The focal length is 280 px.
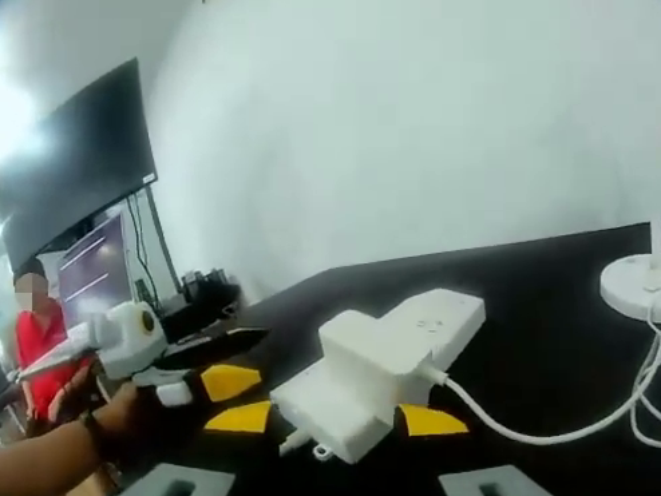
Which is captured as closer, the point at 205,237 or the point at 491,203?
the point at 491,203

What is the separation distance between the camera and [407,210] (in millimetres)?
680

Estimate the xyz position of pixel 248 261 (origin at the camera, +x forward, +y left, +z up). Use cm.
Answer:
(128.4, 38.2, -5.8)

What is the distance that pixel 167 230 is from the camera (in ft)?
7.036

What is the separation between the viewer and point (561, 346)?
6.32 inches

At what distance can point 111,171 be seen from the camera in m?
0.499

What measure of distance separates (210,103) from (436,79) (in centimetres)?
108.2

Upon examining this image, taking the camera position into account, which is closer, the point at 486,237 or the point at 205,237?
the point at 486,237

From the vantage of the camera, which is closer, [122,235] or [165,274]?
[122,235]

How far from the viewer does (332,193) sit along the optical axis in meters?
0.830

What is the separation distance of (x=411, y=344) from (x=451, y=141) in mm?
553

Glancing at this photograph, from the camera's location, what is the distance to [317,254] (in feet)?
3.110

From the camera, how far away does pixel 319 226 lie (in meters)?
0.905

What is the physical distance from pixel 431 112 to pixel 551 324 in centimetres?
52.2

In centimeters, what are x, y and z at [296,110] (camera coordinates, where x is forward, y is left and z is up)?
(82.9, 10.9, 44.3)

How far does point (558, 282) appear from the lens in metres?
0.263

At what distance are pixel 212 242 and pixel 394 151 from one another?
1205mm

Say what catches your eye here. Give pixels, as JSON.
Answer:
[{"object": "dark wall-mounted screen", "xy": [74, 155]}]
